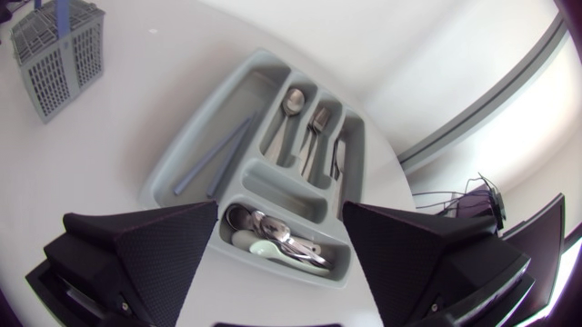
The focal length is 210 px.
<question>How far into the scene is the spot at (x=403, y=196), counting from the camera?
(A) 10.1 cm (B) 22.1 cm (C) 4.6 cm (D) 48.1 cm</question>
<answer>D</answer>
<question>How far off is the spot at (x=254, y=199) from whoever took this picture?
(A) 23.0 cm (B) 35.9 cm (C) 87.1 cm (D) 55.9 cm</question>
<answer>A</answer>
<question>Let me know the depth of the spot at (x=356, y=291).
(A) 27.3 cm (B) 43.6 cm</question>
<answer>A</answer>
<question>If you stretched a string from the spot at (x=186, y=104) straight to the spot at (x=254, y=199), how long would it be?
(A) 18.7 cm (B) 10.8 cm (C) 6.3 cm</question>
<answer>A</answer>
